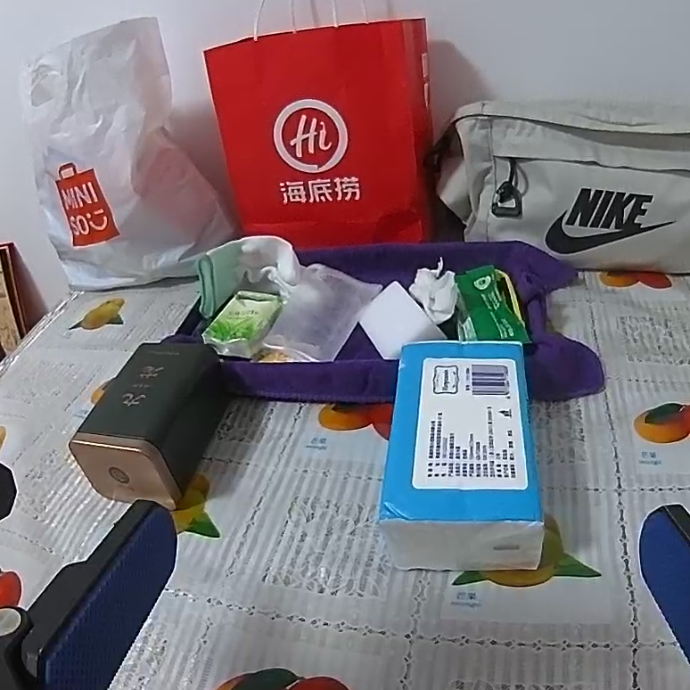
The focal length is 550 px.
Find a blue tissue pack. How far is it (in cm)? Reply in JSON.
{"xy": [463, 446], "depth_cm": 31.9}
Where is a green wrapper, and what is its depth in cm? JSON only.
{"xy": [491, 299], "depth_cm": 47.5}
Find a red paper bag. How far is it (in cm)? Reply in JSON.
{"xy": [323, 135], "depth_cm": 56.1}
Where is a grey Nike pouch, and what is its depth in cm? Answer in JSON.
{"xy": [603, 180], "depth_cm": 53.5}
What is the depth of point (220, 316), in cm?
51.0
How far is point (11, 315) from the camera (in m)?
0.844
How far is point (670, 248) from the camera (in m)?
0.556
